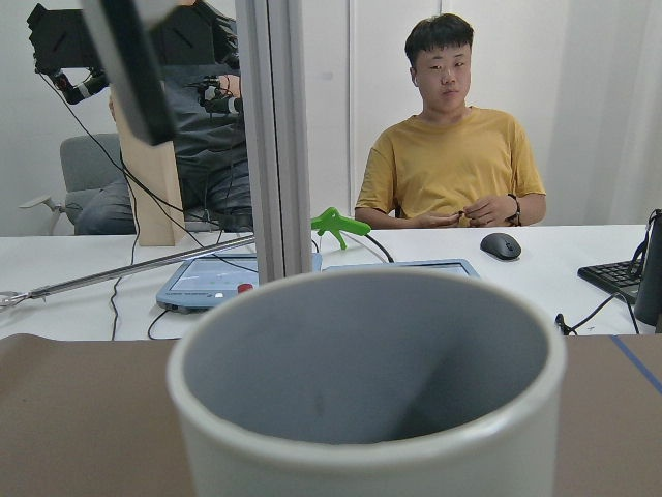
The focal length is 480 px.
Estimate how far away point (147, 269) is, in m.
1.01
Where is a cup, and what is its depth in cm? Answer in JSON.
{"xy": [385, 382], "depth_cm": 14.2}
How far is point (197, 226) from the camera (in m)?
1.53
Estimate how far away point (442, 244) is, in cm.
116.7
